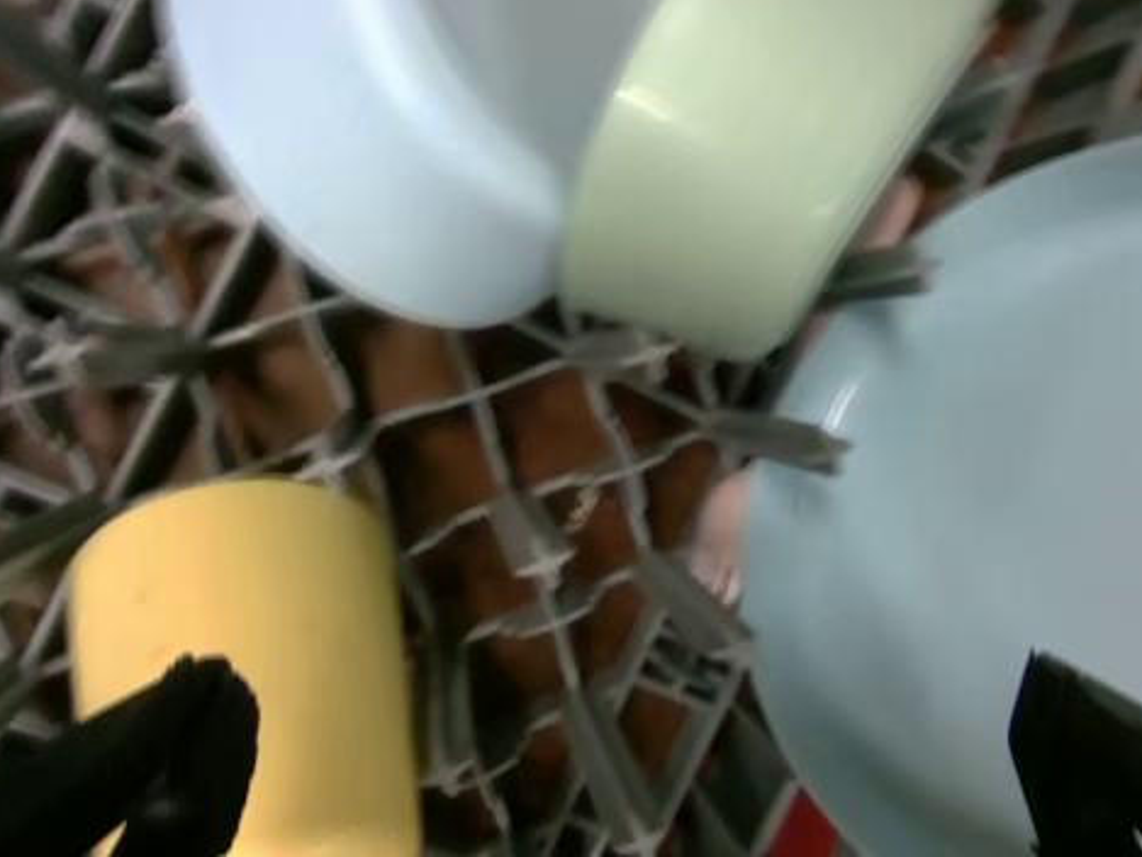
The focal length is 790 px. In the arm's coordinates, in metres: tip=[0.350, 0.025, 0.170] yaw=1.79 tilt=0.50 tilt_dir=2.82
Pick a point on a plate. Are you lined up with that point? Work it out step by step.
Plate: at (1096, 468)
Spot straight below the gripper: (525, 554)
Offset right in the picture ≈ 0.141 m
Offset up in the picture ≈ 0.020 m
Picture right, in the arm's axes = (cos(yaw), sin(yaw)) = (cos(1.79), sin(1.79)) = (-0.217, 0.976)
Picture up, in the arm's axes = (-sin(yaw), cos(yaw)) = (-0.976, -0.217)
Move = offset right · picture right + offset up · picture up = 0.141 · (-0.217, 0.976) + 0.020 · (-0.976, -0.217) = (-0.050, 0.133) m
Target = tip + move = (0.350, 0.025) + (-0.050, 0.133) = (0.300, 0.158) m
Length of the move = √((-0.050)² + 0.133²) = 0.142 m
Lined up (within 0.02 m)? 0.142 ≥ 0.02, so no
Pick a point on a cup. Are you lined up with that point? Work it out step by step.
Cup: at (244, 639)
Spot straight below the gripper: (525, 554)
Offset right in the picture ≈ -0.058 m
Offset up in the picture ≈ -0.014 m
Picture right, in the arm's axes = (cos(yaw), sin(yaw)) = (cos(1.79), sin(1.79)) = (-0.217, 0.976)
Picture up, in the arm's axes = (-sin(yaw), cos(yaw)) = (-0.976, -0.217)
Move = offset right · picture right + offset up · picture up = -0.058 · (-0.217, 0.976) + (-0.014) · (-0.976, -0.217) = (0.026, -0.054) m
Target = tip + move = (0.350, 0.025) + (0.026, -0.054) = (0.376, -0.029) m
Length of the move = √(0.026² + (-0.054)²) = 0.060 m
Lined up (within 0.02 m)? 0.060 ≥ 0.02, so no
